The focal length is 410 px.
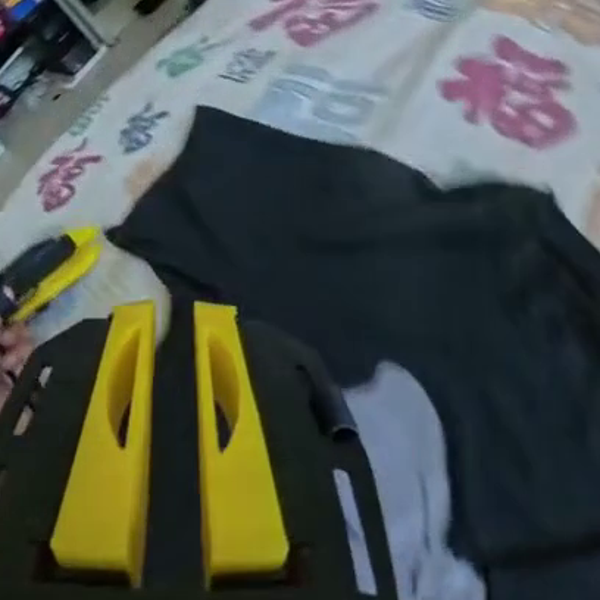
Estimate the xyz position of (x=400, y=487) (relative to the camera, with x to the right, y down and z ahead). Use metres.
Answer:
(0.063, 0.106, 0.227)

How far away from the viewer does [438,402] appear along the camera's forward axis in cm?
24.1

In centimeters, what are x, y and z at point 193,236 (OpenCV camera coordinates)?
(-8.9, -5.5, 34.0)

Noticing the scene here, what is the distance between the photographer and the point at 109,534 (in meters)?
0.05

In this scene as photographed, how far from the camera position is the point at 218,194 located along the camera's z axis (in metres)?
0.35

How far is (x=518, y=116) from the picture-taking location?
0.994 ft

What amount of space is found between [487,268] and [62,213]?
44.3 centimetres

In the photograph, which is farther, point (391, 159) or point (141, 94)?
point (141, 94)

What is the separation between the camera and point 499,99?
31.5cm

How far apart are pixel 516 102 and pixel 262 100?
0.24 meters

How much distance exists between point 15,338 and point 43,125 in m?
1.64

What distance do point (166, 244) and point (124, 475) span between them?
0.999 feet

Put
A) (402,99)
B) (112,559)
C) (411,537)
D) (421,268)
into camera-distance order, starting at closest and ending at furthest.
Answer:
(112,559) < (411,537) < (421,268) < (402,99)

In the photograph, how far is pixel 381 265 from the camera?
0.28m

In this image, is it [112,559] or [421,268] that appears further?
[421,268]

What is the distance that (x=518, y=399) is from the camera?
0.745ft

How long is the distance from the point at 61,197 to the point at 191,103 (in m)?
0.20

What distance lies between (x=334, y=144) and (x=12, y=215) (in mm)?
443

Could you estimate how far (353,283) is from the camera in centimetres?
28.6

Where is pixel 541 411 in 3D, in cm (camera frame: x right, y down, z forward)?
(14.3, 6.0, 22.0)

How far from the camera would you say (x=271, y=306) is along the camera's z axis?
29.8cm

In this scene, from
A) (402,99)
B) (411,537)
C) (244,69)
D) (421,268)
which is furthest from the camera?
(244,69)
